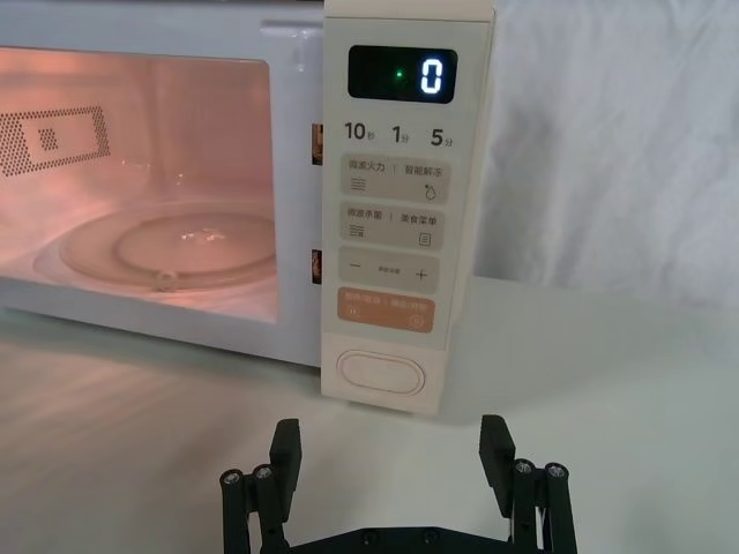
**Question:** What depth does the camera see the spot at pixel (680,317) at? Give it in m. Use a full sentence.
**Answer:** By my estimate, the spot at pixel (680,317) is 0.468 m from the camera.

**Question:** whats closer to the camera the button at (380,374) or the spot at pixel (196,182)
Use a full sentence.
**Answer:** In the comparison between the button at (380,374) and the spot at pixel (196,182), the closer to the camera is the button at (380,374).

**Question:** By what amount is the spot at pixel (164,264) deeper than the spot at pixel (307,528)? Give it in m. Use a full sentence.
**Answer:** The distance from the camera to the spot at pixel (164,264) exceeds that to the spot at pixel (307,528) by 0.166 m.

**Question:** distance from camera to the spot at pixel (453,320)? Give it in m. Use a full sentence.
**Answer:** Relative to the camera, the spot at pixel (453,320) sits at a depth of 0.276 m.

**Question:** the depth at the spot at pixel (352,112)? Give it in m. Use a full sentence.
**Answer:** The z-distance from the camera to the spot at pixel (352,112) is 0.229 m.

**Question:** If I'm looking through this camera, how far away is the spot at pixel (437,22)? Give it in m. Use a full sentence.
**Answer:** The spot at pixel (437,22) appears at a camera distance of 0.204 m.

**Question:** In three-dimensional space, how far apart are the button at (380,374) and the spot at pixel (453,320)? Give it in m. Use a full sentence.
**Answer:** The real-world distance between the button at (380,374) and the spot at pixel (453,320) is approximately 0.059 m.

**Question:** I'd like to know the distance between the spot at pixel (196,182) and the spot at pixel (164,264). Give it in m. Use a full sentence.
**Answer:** Measured in 3D, the distance from the spot at pixel (196,182) to the spot at pixel (164,264) is 0.232 m.

